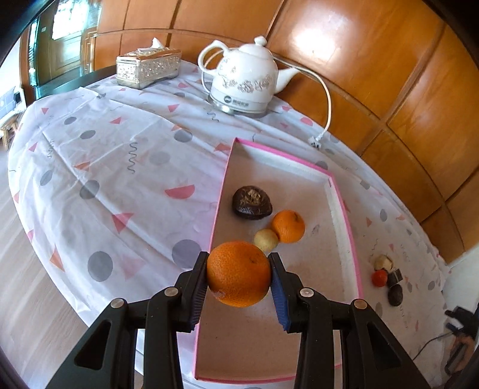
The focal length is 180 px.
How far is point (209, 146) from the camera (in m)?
0.280
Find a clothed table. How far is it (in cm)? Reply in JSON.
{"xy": [119, 179], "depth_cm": 19.7}
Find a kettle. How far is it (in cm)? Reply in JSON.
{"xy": [245, 80], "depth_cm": 31.0}
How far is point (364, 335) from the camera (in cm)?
4.3
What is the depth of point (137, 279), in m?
0.144
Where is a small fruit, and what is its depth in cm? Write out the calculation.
Location: (266, 239)
Edges: (257, 231), (274, 248)
Apparent size = sqrt((274 - 257)^2 + (248 - 231)^2) = 24 px
Actual size ≈ 2.5 cm
Depth = focal length * actual size / apparent size = 180 * 2.5 / 24 = 18.8 cm
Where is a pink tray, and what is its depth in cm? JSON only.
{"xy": [341, 210], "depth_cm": 25.3}
